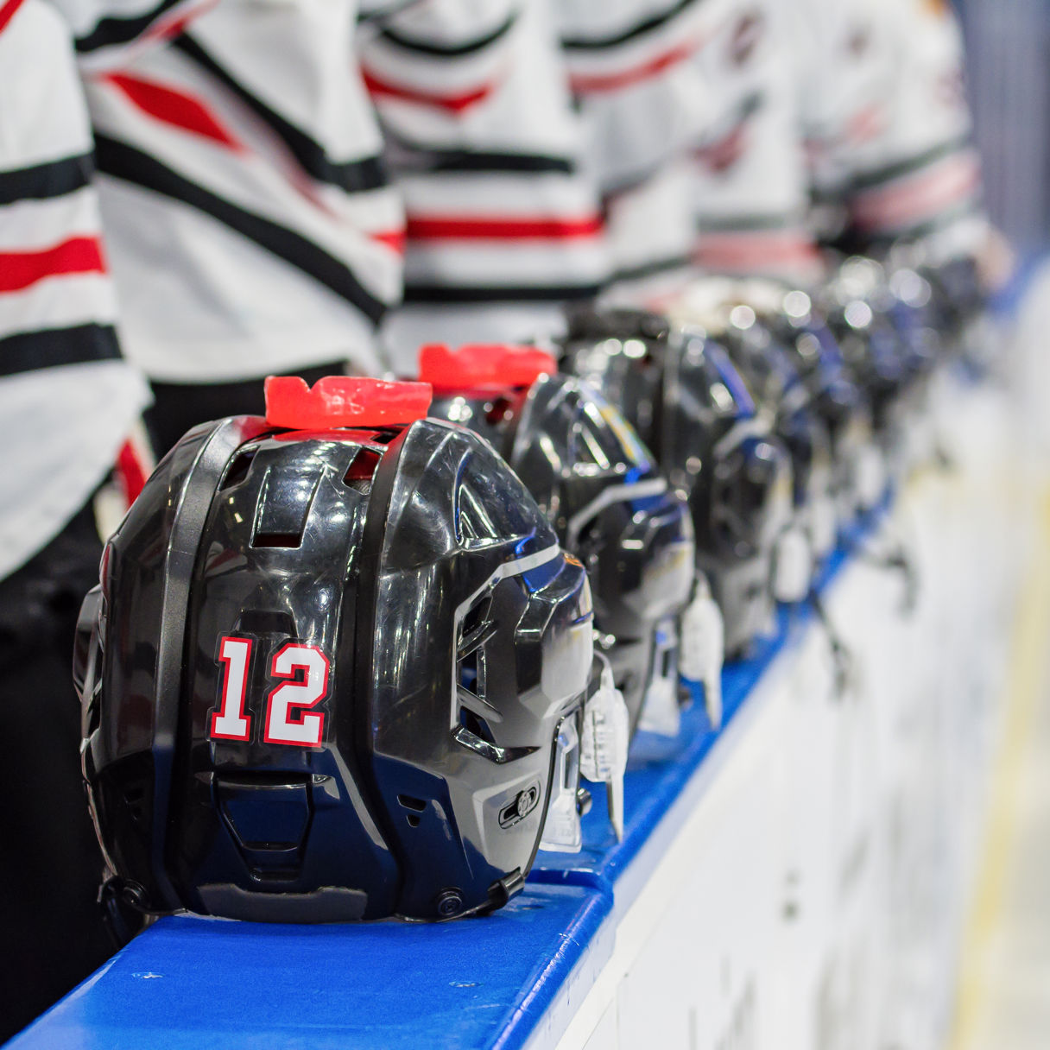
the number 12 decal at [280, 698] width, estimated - 45 millimetres
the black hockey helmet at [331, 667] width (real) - 224 millimetres
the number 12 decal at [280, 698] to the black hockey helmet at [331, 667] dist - 26 millimetres
